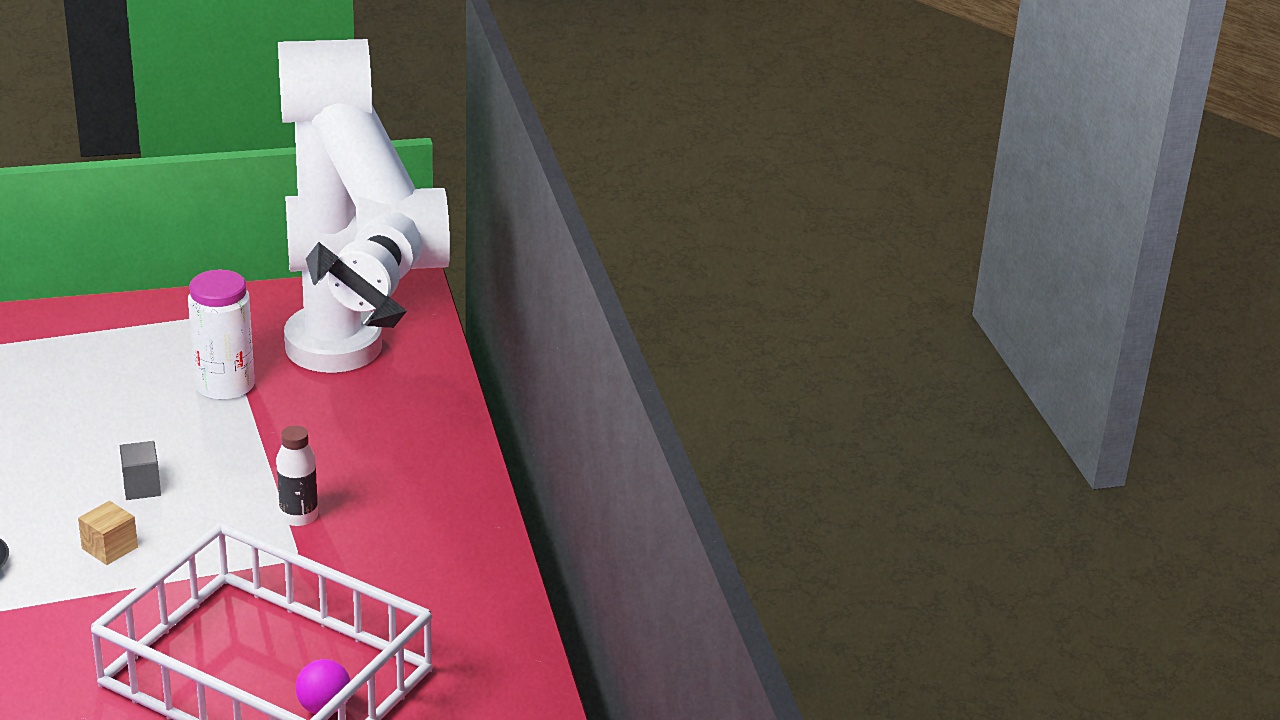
Operator: i need the depth for the cube at <108, 532>
Give it in centimetres.
Robot: 236
Operator: How much more distant than the ball at <320, 684> is the jar at <221, 335>? Give it in centimetres.
Robot: 44
Operator: From the camera, how far is pixel <382, 315>? Give it in centimetres.
Robot: 236
